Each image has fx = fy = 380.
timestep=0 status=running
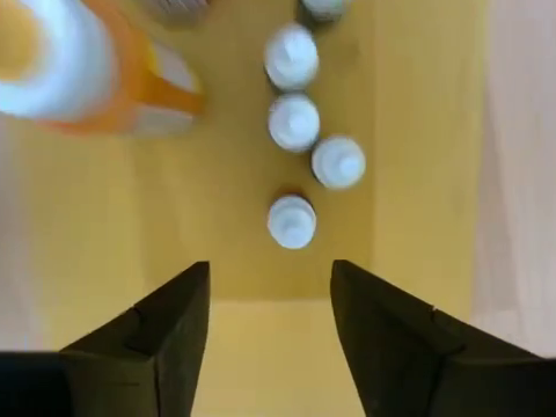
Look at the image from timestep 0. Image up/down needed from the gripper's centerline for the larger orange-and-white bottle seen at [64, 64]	up
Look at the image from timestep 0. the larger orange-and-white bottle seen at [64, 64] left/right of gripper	left
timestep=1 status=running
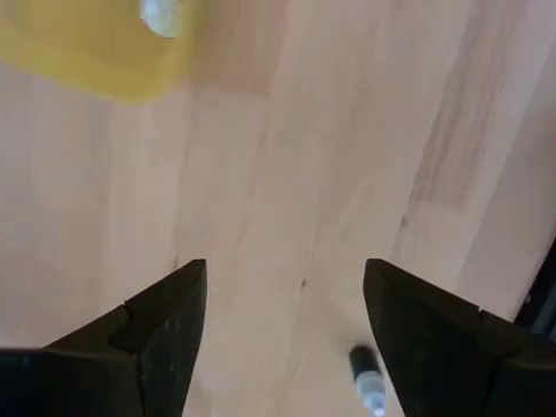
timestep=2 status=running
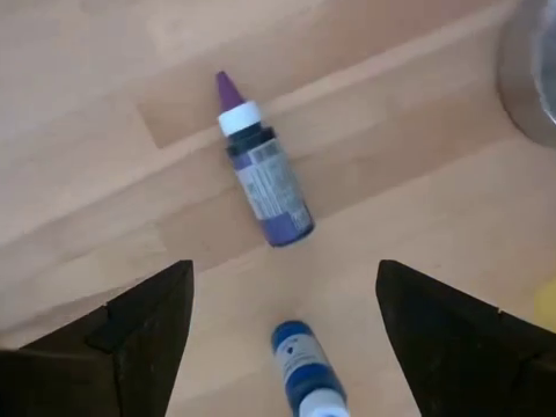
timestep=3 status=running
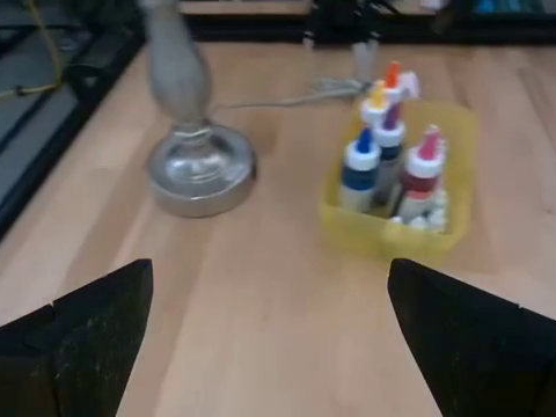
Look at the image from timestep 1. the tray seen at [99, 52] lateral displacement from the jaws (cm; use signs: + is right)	-9.5
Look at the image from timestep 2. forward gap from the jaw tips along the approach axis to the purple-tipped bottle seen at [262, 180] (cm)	14.8
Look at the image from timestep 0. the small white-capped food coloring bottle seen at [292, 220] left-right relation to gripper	right
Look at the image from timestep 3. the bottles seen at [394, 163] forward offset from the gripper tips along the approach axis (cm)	26.2
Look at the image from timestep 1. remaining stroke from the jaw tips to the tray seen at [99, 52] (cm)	14.3
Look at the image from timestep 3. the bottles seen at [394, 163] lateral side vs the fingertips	right
